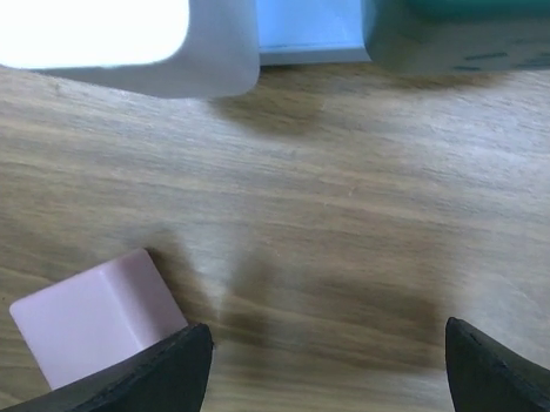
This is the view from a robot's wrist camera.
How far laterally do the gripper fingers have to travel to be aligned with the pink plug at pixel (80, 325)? left by 73 millimetres
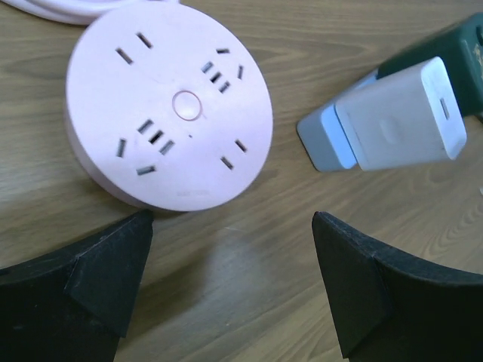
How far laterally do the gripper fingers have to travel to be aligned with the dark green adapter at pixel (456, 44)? right by 138 millimetres
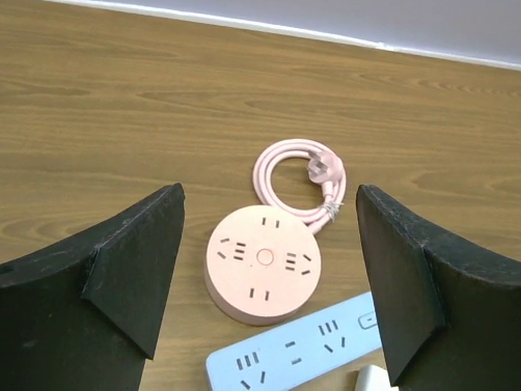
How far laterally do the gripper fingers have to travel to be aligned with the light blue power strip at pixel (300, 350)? right by 17 millimetres
